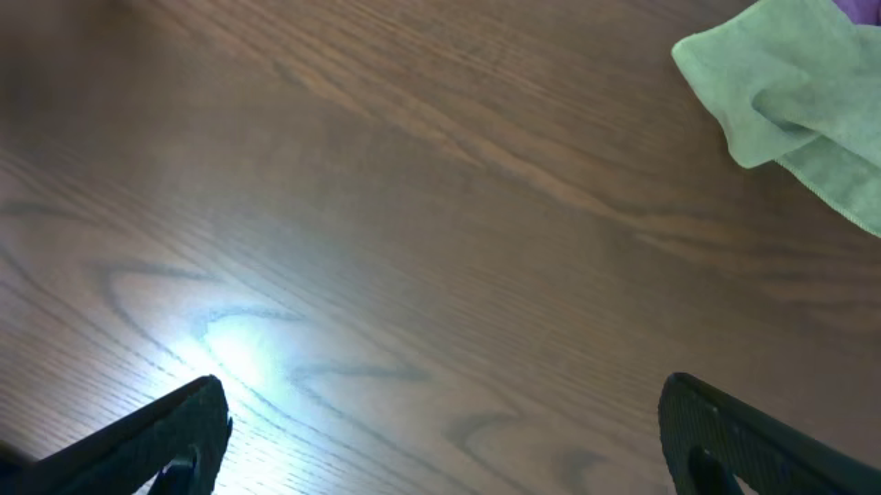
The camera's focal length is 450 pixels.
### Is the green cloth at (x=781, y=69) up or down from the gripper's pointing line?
You'd move up.

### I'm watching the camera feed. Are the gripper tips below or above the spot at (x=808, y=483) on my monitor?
The gripper tips appear above the spot at (x=808, y=483) in the photo.

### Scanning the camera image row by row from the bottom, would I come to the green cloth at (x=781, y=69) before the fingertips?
No.

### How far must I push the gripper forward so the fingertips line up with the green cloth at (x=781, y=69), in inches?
Around 12.5in to go.

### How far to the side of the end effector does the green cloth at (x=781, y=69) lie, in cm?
From here, 27.9cm right.

